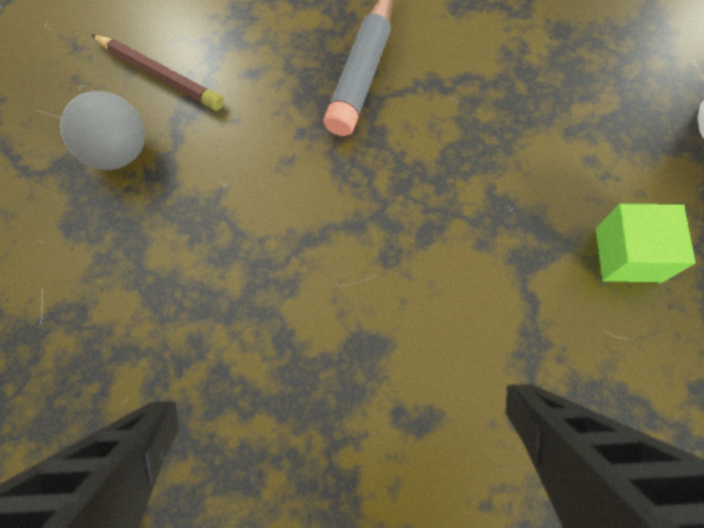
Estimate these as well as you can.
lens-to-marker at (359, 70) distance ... 0.27 meters
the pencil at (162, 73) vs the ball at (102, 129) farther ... The pencil
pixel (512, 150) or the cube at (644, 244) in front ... The cube at (644, 244)
